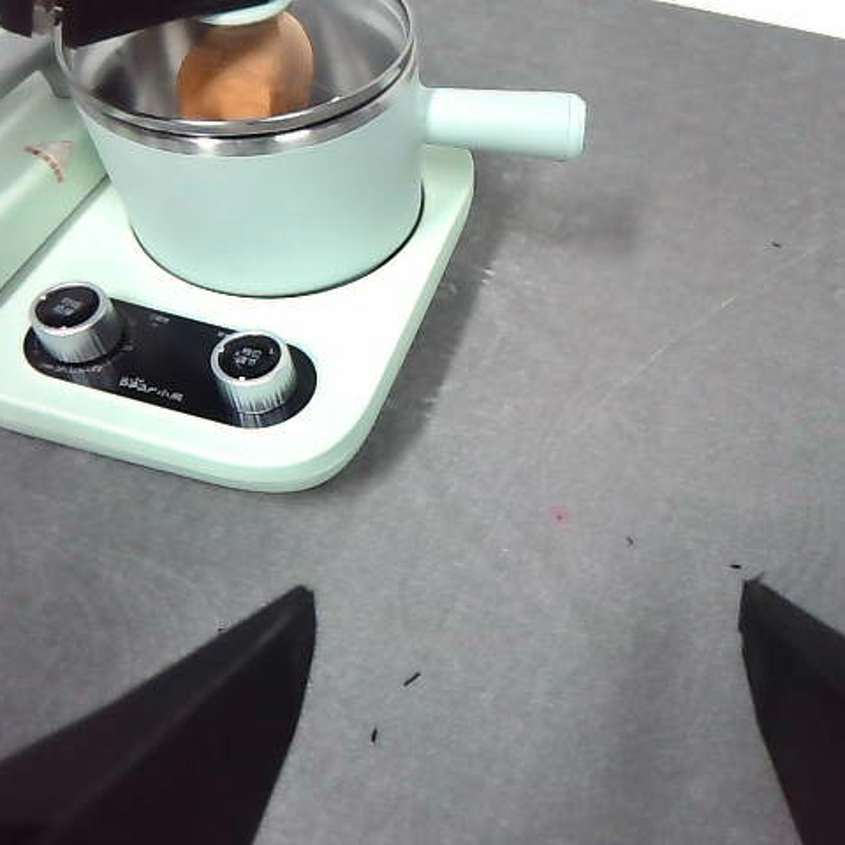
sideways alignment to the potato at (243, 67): Left 0.127 meters.
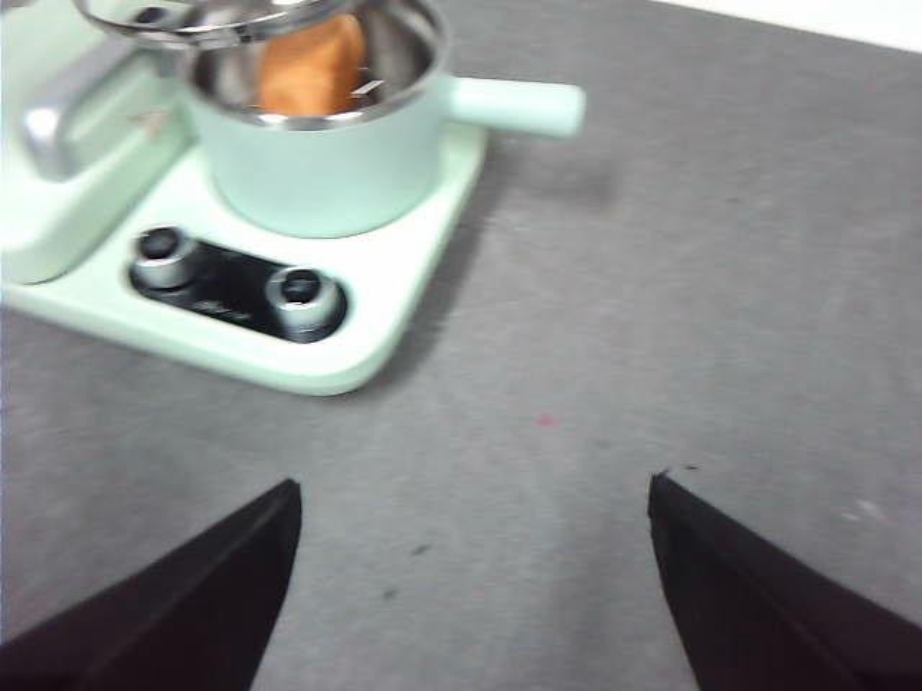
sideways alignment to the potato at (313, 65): Left 0.090 meters.
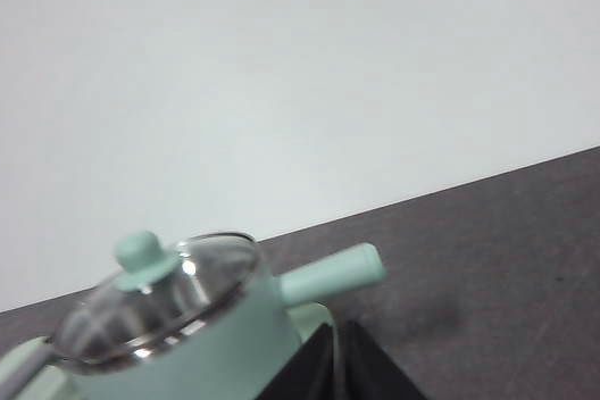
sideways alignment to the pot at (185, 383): Left 0.095 meters.
